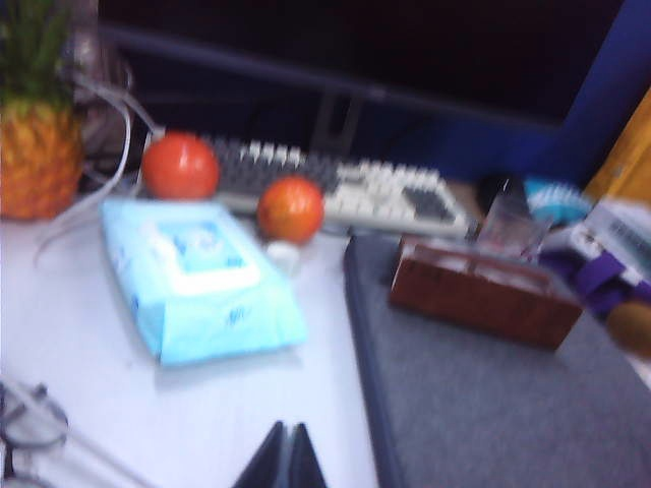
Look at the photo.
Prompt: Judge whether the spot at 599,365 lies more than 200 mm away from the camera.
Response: yes

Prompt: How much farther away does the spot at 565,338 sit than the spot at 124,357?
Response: 78 mm

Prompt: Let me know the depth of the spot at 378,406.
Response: 338 mm

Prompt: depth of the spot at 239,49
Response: 495 mm

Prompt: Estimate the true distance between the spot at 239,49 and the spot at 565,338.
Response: 432 mm

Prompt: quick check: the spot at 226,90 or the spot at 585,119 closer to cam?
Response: the spot at 226,90

